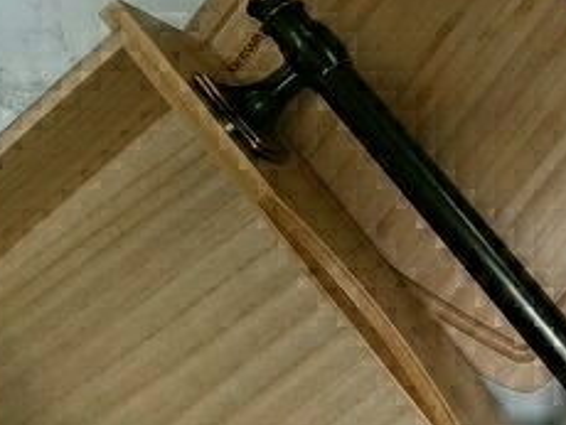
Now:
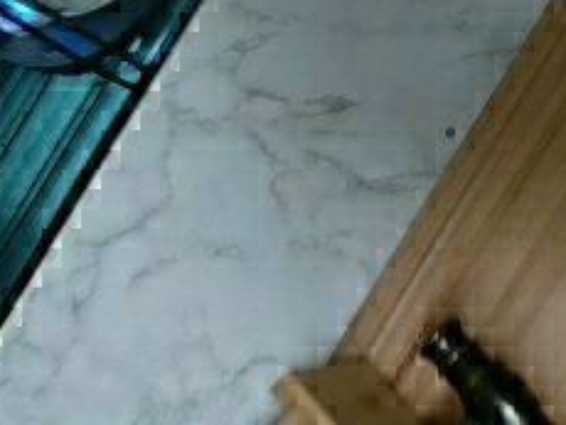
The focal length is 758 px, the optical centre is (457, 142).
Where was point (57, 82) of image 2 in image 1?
out of view
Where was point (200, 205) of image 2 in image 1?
out of view
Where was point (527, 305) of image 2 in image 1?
[361, 7]
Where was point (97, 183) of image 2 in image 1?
out of view
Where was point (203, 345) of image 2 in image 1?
[51, 32]
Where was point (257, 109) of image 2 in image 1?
out of view
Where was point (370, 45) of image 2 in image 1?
out of view
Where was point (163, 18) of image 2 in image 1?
out of view
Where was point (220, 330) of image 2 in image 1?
[69, 20]
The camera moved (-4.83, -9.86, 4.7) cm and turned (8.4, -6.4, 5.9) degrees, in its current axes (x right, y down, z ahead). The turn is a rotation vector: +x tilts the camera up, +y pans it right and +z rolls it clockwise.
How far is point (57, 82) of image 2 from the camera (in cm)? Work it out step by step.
Same point in image 1: out of view, so can't triangulate
Depth ≈ 53.7 cm
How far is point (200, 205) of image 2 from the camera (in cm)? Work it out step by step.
Same point in image 1: out of view, so can't triangulate
Depth ≈ 49.2 cm
